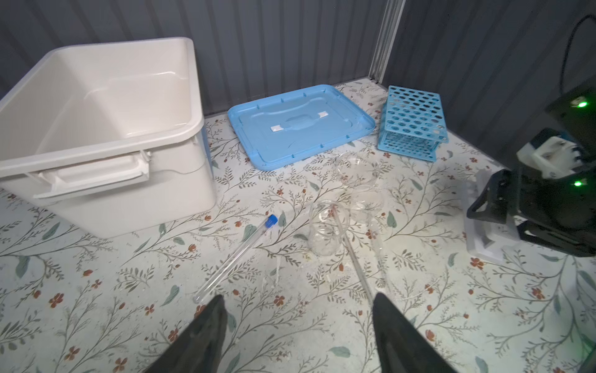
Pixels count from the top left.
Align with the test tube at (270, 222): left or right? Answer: To grasp the test tube at (270, 222), the jaws have to slide left.
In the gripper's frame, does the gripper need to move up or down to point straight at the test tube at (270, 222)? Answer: To aim directly at the test tube at (270, 222), the end effector must shift, in its own frame, down.
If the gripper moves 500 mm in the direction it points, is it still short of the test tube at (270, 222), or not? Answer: no
